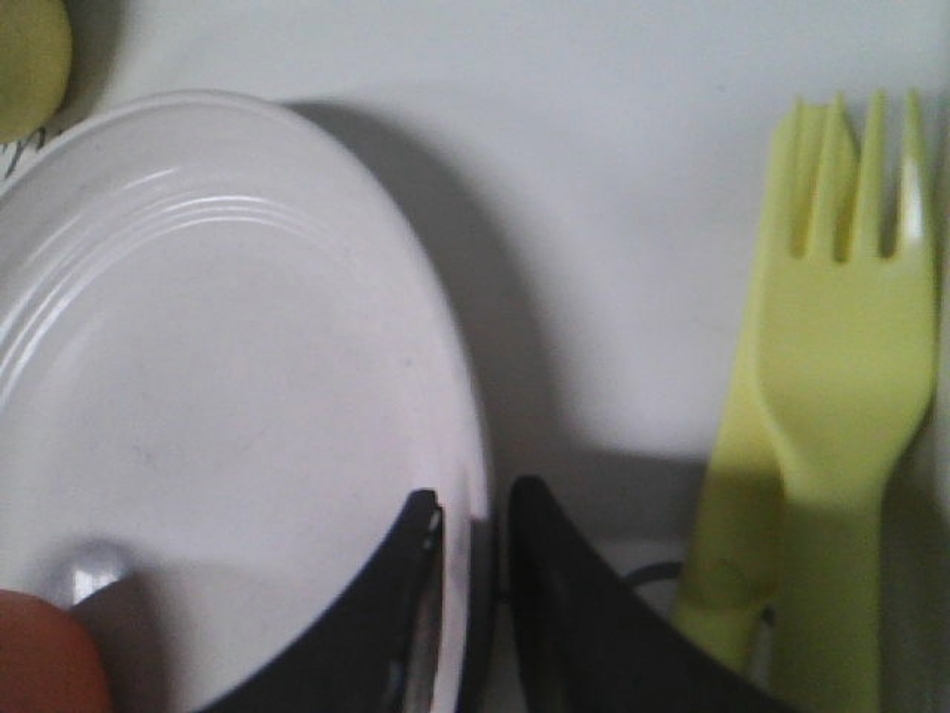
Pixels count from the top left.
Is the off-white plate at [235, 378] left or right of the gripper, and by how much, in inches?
2.2 to the left
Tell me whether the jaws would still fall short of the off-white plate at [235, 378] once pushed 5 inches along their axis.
No.
